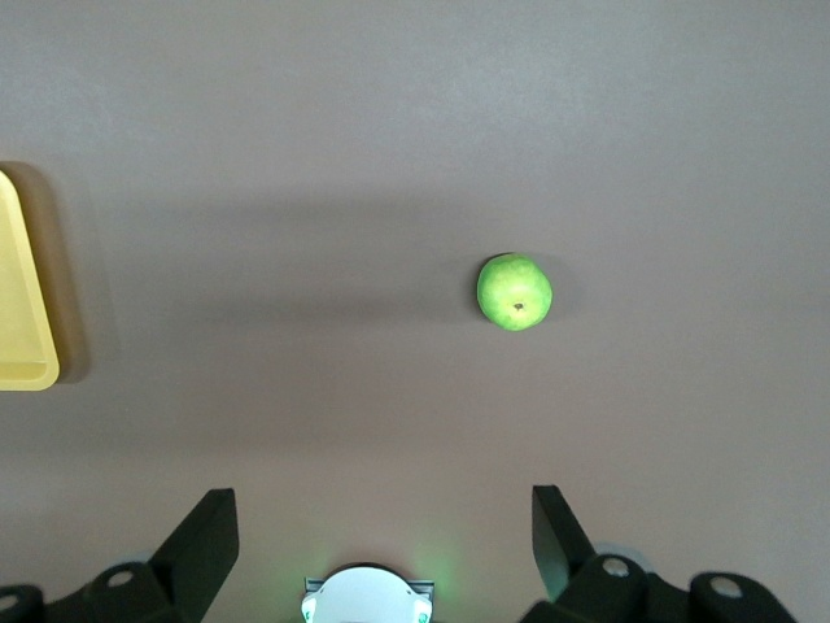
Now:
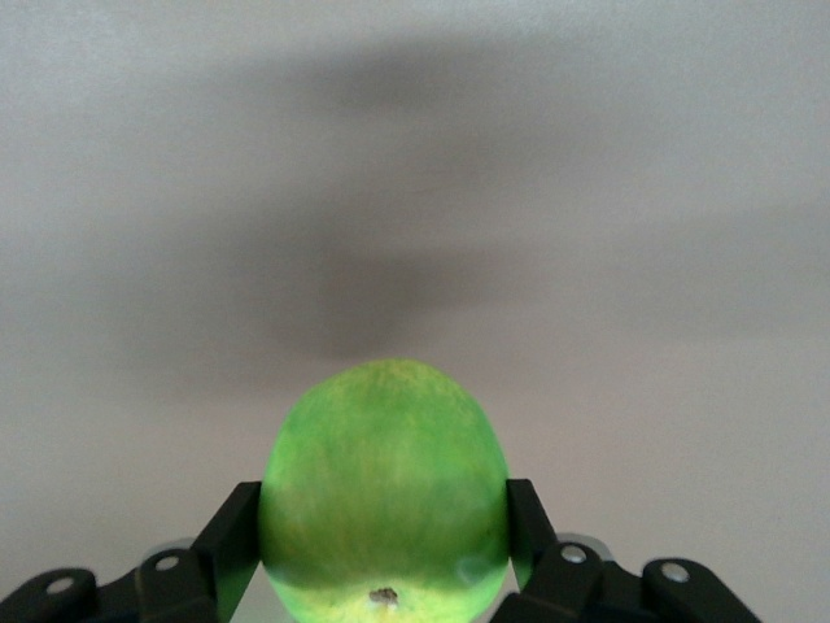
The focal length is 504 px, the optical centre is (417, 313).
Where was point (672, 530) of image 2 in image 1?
[618, 461]
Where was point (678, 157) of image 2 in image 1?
[622, 213]
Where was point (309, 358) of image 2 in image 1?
[402, 319]
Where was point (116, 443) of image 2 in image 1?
[240, 382]
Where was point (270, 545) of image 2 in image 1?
moved
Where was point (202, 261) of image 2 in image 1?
[352, 249]
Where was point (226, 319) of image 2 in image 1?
[355, 289]
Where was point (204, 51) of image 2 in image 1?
[390, 134]
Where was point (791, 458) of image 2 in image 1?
[686, 403]
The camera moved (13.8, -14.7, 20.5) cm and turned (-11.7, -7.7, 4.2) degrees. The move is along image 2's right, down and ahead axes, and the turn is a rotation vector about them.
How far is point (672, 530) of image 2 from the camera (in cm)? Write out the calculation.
Same point in image 1: (618, 461)
Lens distortion: small
Without the rotation = (618, 461) rotated by (11.7, 7.7, -4.2) degrees = (700, 342)
Disparity in y = 342 - 530 = -188 px
Pixels from centre = 342 - 313 = 29 px
Depth = (focal length * move down - pixels from centre * move ahead) / disparity = (504 * (-14.7) - 29 * 20.5) / (-188) = (-7408.8 - 594.5) / (-188) = -8003.3 / (-188) = 42.6 cm
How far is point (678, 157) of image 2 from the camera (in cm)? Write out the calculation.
Same point in image 1: (622, 213)
Lens distortion: small
Without the rotation = (622, 213) rotated by (11.7, 7.7, -4.2) degrees = (711, 68)
Disparity in y = 68 - 157 = -89 px
Pixels from centre = 68 - 313 = -245 px
Depth = (focal length * move down - pixels from centre * move ahead) / disparity = (504 * (-14.7) - (-245) * 20.5) / (-89) = (-7408.8 - (-5022.5)) / (-89) = -2386.3 / (-89) = 26.8 cm
